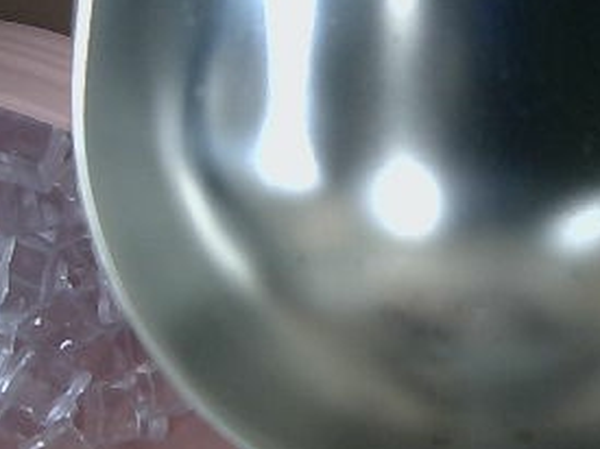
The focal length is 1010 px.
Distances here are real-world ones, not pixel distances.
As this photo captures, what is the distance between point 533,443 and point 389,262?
0.028 metres

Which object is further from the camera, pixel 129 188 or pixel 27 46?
pixel 27 46

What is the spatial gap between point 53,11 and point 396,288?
0.251 metres

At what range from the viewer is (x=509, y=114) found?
0.419 ft

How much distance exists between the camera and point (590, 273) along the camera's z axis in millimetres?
123

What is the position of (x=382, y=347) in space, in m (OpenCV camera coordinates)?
(0.010, 0.015, 0.124)

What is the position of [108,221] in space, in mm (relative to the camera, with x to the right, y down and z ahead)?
(-24, 0, 129)

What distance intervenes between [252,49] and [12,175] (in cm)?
21.1

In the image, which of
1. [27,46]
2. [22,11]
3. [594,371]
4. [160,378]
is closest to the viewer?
[594,371]

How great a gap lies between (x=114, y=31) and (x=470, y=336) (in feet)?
0.197

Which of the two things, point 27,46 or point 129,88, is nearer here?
point 129,88

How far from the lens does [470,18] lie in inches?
5.17

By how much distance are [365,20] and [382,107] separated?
0.013 metres

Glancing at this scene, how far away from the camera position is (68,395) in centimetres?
37.3

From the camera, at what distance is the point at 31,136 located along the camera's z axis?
0.317m

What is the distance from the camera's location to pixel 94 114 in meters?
0.130

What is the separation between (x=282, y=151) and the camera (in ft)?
0.423

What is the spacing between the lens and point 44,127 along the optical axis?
0.315 meters

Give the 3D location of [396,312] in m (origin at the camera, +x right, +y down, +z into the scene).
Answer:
(0.012, 0.011, 0.124)

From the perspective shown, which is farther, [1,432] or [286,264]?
[1,432]

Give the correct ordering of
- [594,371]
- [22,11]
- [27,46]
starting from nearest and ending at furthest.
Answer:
1. [594,371]
2. [27,46]
3. [22,11]

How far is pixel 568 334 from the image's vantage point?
0.401 ft
